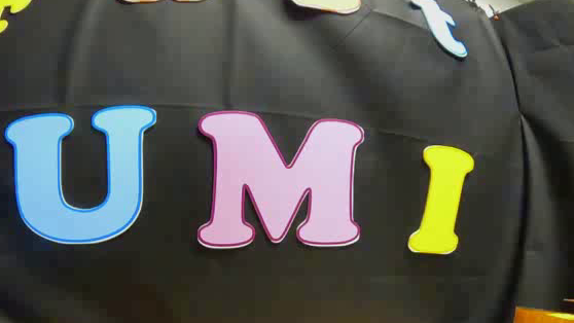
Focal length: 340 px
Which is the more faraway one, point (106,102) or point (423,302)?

Point (423,302), by depth.

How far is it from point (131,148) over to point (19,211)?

Somewhere around 28.1 cm.

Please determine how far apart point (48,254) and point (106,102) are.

Around 37.6 cm, point to point.

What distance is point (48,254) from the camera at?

About 52.0 cm.

